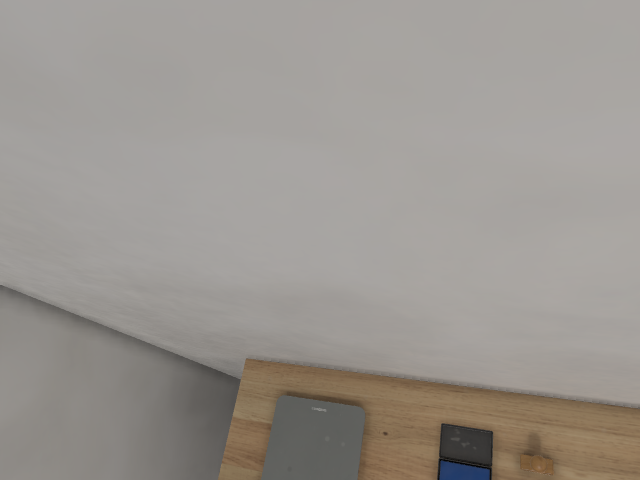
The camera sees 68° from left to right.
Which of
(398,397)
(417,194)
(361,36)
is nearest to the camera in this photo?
(361,36)

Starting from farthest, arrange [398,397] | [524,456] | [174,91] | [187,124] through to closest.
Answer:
[398,397] → [524,456] → [187,124] → [174,91]

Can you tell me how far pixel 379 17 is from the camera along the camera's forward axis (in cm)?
21.9

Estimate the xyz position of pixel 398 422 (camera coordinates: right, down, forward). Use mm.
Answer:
(182, 423, 1104)

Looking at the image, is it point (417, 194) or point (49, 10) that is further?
point (417, 194)

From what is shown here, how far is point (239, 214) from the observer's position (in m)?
0.446

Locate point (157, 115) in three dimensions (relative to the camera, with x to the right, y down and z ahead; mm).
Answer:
(-110, -84, 322)

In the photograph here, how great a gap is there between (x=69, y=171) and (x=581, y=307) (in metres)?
0.530

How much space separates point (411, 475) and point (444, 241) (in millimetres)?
817

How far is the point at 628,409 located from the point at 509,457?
0.854 feet

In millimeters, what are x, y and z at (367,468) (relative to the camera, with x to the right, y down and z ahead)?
(108, 520, 1082)

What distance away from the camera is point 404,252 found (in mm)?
461

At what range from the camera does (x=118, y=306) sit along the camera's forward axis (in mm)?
953

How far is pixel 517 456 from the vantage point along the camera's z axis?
100.3cm

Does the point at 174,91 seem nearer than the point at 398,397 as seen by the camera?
Yes

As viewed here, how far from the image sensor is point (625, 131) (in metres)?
0.259

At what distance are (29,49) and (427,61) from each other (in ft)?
0.760

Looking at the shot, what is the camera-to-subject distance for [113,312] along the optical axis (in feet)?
3.355

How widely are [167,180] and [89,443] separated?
3.432 ft

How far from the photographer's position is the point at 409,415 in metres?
1.103

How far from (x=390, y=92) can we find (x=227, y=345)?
998 millimetres

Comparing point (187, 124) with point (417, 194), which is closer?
point (187, 124)

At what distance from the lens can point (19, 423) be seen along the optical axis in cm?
100.2
